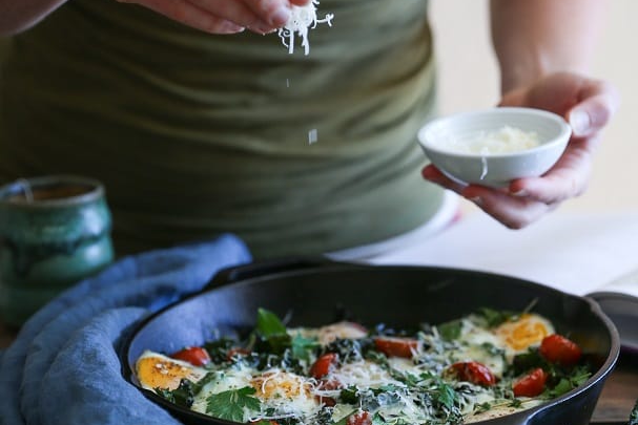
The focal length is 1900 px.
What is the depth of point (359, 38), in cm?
145.1
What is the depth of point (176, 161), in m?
1.422
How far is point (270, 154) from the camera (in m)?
1.431
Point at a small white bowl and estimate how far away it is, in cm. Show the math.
Pixel: (486, 144)
Edges: (422, 148), (569, 140)
Size in the image = √((569 − 422)² + (148 − 140)²) = 147 px
Actual size ≈ 9.4 cm
Distance from the camera = focal length × actual size / size in the image = 1900 × 9.4 / 147 = 121.5 cm
